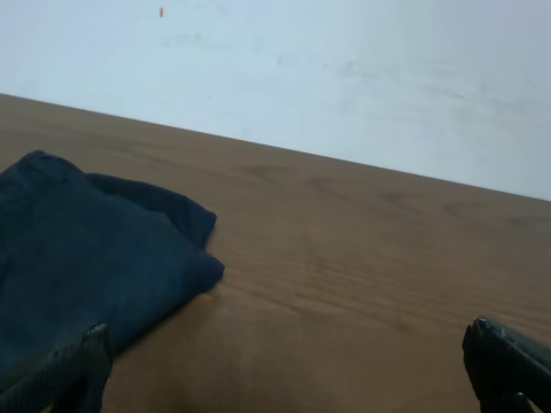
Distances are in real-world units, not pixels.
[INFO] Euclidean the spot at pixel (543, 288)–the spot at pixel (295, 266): 29.3 cm
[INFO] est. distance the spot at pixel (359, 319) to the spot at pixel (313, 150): 33.9 cm
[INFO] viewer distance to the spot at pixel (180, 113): 59.2 cm
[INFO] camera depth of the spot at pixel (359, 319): 32.7 cm
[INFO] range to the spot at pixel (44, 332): 23.0 cm
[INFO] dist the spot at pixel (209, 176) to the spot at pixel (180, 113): 15.8 cm
